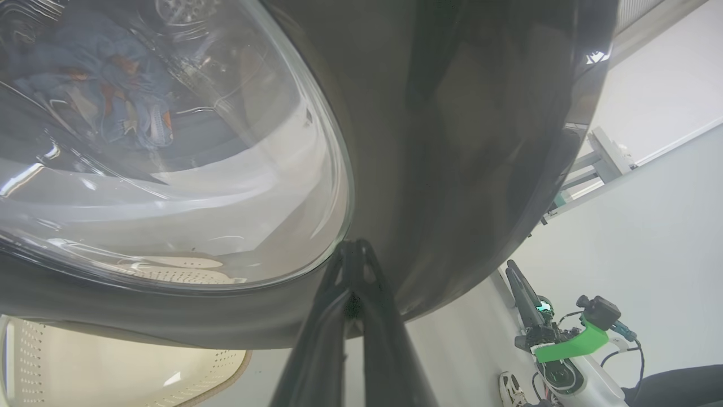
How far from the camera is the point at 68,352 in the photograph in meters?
0.398

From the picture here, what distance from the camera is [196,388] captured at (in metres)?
0.476

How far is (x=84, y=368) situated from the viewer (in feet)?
1.331

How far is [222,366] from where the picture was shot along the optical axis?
0.496 metres

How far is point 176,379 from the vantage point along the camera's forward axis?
1.546ft

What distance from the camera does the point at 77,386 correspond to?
387mm

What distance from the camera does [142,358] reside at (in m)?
0.459
